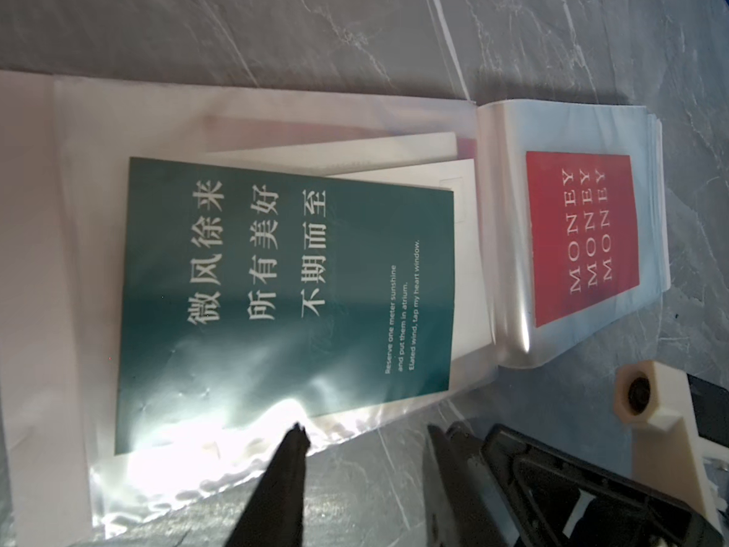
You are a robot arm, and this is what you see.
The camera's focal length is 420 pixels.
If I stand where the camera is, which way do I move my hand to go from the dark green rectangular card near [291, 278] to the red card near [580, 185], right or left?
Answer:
right
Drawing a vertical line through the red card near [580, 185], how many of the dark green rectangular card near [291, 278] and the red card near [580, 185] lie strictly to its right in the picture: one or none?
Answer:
none
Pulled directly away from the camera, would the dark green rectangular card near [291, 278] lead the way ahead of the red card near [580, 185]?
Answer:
no
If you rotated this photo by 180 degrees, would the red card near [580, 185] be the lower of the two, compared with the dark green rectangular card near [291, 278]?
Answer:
yes
